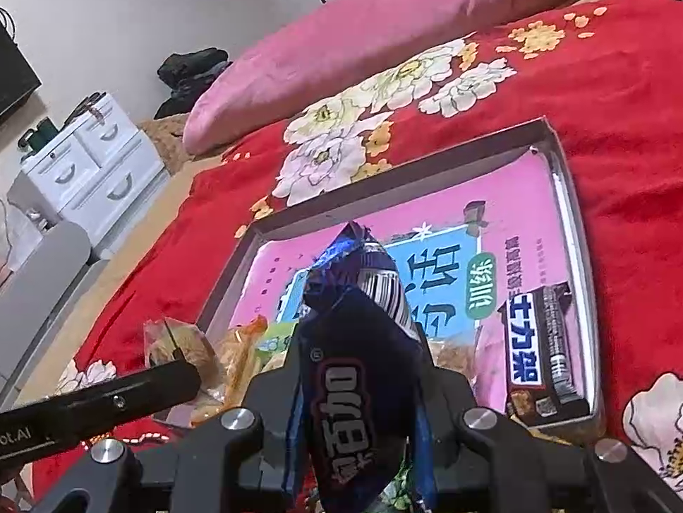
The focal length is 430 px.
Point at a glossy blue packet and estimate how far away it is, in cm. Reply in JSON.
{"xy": [359, 343], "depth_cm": 8.6}
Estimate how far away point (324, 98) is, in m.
0.709
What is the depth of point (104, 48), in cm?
190.1
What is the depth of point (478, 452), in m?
0.072
